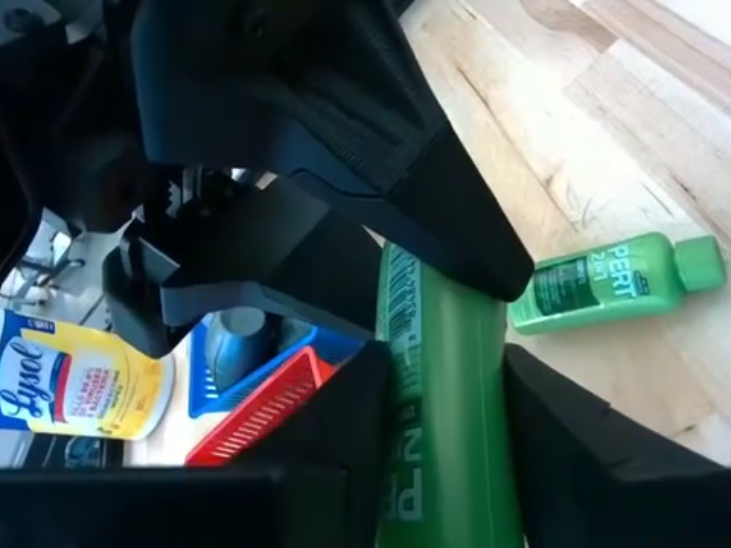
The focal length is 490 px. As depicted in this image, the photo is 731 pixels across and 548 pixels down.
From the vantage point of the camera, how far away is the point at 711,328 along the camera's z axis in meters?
0.207

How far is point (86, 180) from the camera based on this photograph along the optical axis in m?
0.106

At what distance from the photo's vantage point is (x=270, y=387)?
0.329 meters

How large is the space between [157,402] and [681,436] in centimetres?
48.5

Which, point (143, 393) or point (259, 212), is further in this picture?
point (143, 393)

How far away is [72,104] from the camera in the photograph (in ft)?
0.323

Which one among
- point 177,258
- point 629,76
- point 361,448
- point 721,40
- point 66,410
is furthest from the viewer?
point 66,410

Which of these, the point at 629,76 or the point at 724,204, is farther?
the point at 629,76

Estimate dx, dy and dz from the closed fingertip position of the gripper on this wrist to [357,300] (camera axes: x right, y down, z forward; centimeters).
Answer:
(-1.9, -1.3, 2.7)

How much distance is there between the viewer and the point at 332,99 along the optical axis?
9.3 cm

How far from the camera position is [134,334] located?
0.162 m

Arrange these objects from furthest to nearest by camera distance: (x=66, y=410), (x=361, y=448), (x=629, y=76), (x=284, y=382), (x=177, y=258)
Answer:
1. (x=66, y=410)
2. (x=284, y=382)
3. (x=629, y=76)
4. (x=177, y=258)
5. (x=361, y=448)

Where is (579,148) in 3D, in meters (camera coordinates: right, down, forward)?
(0.127, -0.074, 0.284)

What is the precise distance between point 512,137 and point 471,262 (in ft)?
0.845

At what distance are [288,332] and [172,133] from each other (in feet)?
0.905

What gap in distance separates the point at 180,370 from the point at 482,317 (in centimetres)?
51.0

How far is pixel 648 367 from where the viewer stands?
221 mm

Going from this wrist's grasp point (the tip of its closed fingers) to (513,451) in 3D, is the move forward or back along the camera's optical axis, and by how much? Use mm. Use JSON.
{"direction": "back", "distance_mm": 21}

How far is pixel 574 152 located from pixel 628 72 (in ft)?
0.178

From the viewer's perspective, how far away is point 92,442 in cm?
59.7

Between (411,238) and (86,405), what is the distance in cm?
49.6

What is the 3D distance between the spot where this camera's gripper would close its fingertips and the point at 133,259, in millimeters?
92

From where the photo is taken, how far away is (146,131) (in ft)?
0.265

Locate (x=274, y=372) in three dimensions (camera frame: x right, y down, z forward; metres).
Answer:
(-0.059, 0.065, 0.330)

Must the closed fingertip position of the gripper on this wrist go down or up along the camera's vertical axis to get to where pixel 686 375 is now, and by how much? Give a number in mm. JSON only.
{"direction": "down", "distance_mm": 25}

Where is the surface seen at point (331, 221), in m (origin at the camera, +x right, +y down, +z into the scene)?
(-0.010, -0.016, 0.148)
